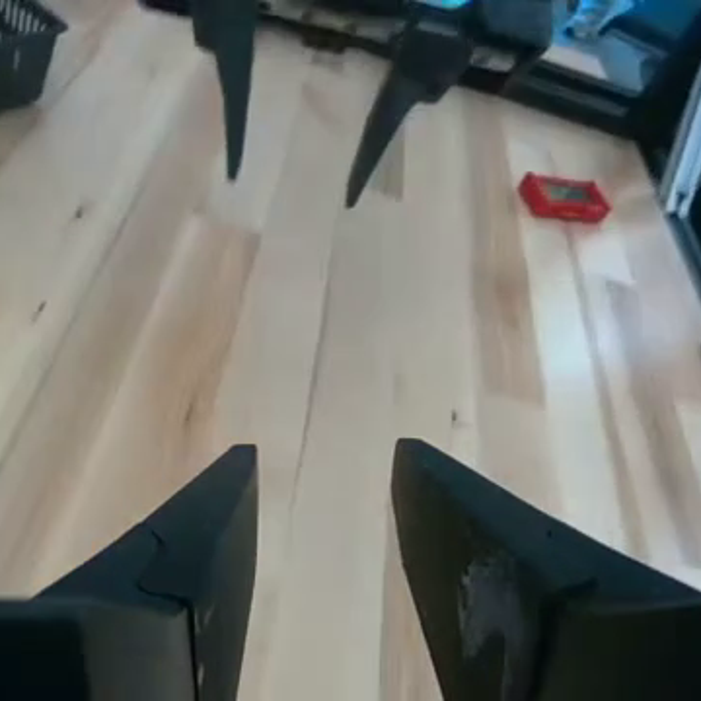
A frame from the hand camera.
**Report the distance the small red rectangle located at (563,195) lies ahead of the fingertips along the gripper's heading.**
38.7 centimeters

